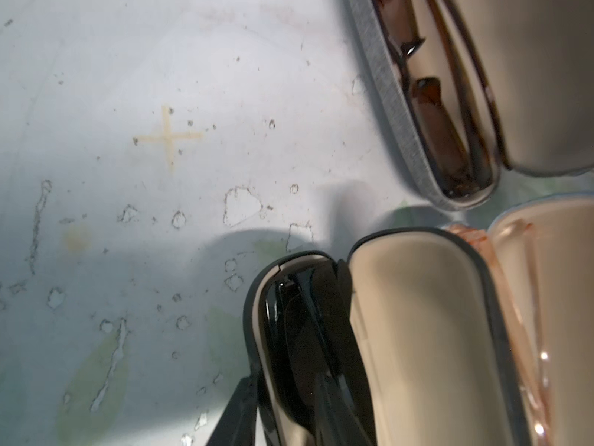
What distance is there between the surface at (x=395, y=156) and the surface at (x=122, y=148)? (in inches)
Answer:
5.9
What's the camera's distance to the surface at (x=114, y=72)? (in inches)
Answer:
4.9
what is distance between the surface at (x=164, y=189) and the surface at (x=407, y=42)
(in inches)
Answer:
5.6
